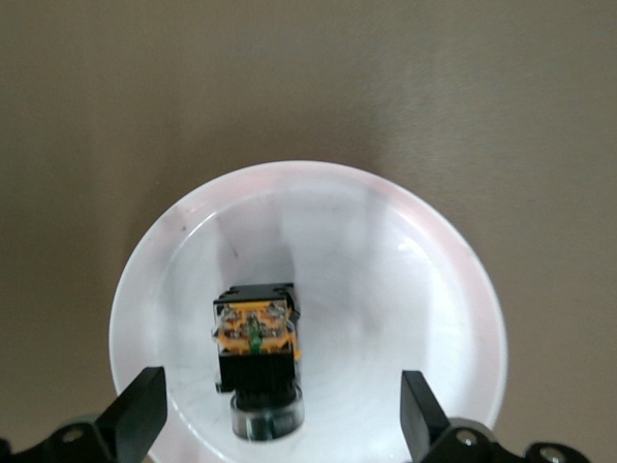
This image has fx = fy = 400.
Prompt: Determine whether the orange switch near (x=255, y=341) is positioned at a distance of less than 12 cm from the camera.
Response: No.

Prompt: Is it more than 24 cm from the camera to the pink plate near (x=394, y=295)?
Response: No.

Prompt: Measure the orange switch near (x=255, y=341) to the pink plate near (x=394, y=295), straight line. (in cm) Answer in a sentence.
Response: The actual distance between the orange switch near (x=255, y=341) and the pink plate near (x=394, y=295) is close to 6.9 cm.

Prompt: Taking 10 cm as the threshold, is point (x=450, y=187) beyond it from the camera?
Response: Yes.

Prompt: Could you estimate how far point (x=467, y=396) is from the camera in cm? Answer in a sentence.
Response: From the lens, point (x=467, y=396) is about 19.1 cm away.

